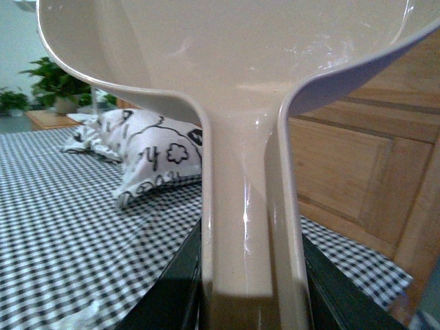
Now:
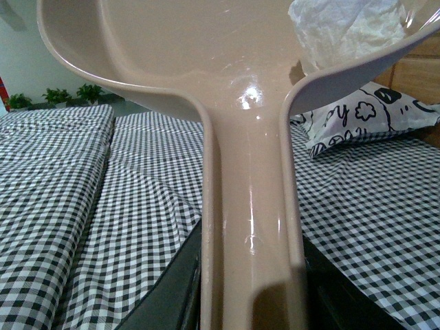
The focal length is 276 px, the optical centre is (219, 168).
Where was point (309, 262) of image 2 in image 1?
on the gripper
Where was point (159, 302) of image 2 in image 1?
on the gripper
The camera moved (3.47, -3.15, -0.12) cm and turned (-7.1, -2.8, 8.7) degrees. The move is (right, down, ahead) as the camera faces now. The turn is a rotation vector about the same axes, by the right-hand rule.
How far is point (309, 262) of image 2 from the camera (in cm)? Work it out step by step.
Same point in image 1: it moves with the camera, so can't triangulate
Depth by eye ≈ 8.0 cm
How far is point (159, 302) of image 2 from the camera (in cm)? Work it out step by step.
Same point in image 1: it moves with the camera, so can't triangulate
Depth by eye ≈ 6.1 cm
